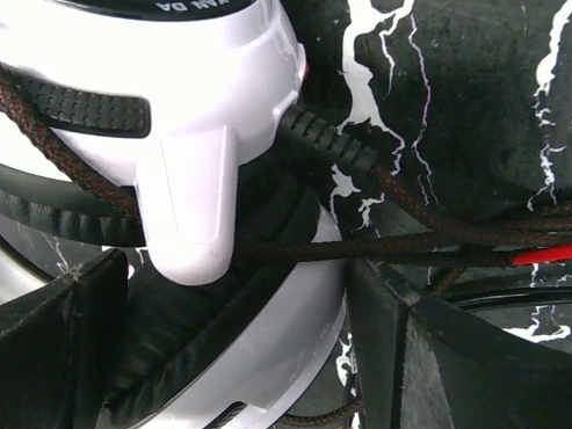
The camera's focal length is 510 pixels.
In the picture, is moving to the headset @ (128, 9) from the centre a move towards or away from the right edge?
away from
Where should a text box go to avoid covering the headset @ (128, 9), left or right?
right
